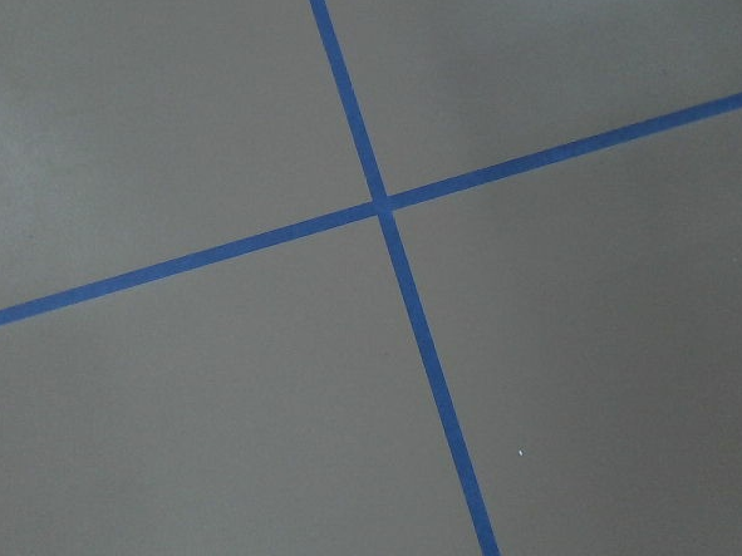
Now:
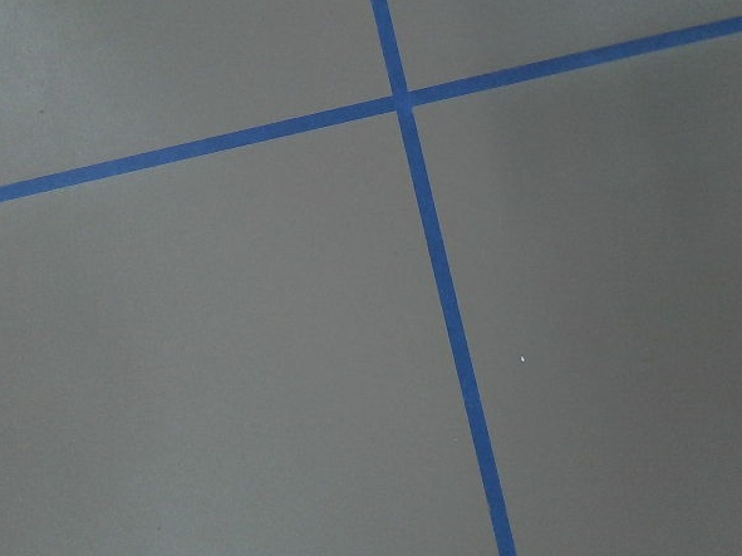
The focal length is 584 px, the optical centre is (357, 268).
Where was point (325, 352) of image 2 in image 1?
[324, 459]
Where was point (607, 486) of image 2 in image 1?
out of view
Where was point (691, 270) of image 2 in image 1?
[676, 353]
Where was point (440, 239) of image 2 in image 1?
[429, 337]
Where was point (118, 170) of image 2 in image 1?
[109, 289]
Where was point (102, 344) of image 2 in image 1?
[99, 466]
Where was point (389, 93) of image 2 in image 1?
[369, 199]
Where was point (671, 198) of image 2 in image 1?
[650, 284]
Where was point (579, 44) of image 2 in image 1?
[548, 141]
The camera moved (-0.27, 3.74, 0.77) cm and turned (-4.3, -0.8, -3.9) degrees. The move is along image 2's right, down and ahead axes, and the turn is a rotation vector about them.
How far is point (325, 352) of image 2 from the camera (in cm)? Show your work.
Match in image 1: (324, 459)
Lens distortion: small
Without the rotation = (324, 459) rotated by (4.3, 0.8, 3.9) degrees = (322, 409)
Parallax in y = 409 − 352 = 57 px
Pixels from centre = 409 − 268 = 141 px
Depth = (focal length × move down − pixels from centre × move ahead) / parallax = (584 × 3.74 − 141 × 0.77) / 57 = (2184.16 − 108.57) / 57 = 2075.59 / 57 = 36.4 cm
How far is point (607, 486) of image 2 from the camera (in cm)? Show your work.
Match in image 1: out of view, so can't triangulate
Depth by eye ≈ 34.7 cm
